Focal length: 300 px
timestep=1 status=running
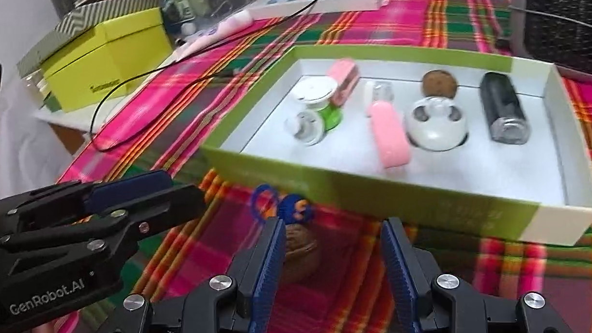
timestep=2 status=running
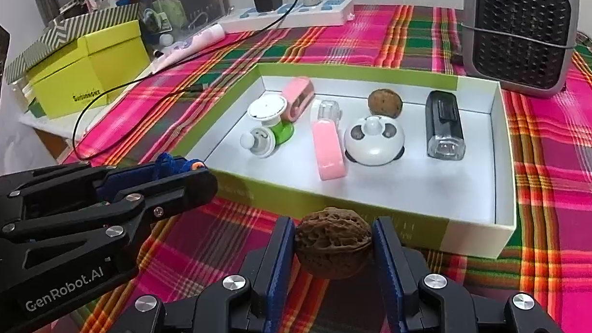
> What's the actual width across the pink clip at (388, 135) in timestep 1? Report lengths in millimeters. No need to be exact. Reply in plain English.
Width-wise, the pink clip at (388, 135) in timestep 1 comes in at 20 millimetres.
